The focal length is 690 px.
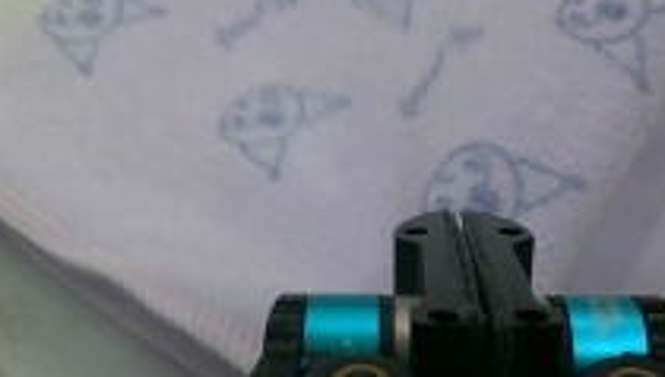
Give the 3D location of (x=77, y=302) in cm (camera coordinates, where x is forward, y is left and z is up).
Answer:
(17.5, 6.3, -2.9)

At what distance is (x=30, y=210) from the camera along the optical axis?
140 mm

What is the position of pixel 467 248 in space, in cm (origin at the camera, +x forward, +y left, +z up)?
(11.1, -2.2, -1.0)

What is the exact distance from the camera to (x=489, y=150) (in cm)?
16.4

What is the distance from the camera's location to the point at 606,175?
0.519ft

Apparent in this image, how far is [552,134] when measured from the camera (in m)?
0.164

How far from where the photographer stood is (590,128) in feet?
0.537

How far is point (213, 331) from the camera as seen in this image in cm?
12.5

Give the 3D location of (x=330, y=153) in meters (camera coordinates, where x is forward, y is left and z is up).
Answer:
(0.173, 0.000, 0.008)

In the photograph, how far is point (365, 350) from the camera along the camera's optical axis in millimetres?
85

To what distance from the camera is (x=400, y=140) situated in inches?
6.80

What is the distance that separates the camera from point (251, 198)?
0.541 feet
